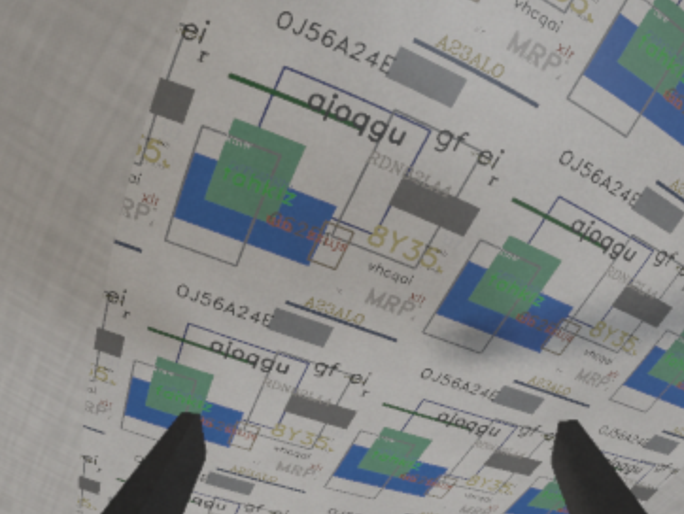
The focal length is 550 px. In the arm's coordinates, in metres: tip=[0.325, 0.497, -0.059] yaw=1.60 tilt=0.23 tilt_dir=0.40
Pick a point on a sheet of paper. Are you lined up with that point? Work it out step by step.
Sheet of paper: at (463, 271)
Where the gripper would land: (370, 347)
Gap right in the image ~ 0.023 m
Gap up in the image ~ 0.022 m
Image right, in the arm's axes = (cos(yaw), sin(yaw)) = (cos(1.60), sin(1.60)) = (-0.029, 1.000)
Image up, in the arm's axes = (-sin(yaw), cos(yaw)) = (-1.000, -0.029)
Move = gap right * image right + gap up * image up = 0.023 * (-0.029, 1.000) + 0.022 * (-1.000, -0.029) = (-0.023, 0.022) m
Target = tip + move = (0.325, 0.497) + (-0.023, 0.022) = (0.302, 0.519) m
Distance to move = sqrt((-0.023)**2 + 0.022**2) = 0.032 m
Lined up (within 0.02 m)? 0.032 >= 0.02, so no
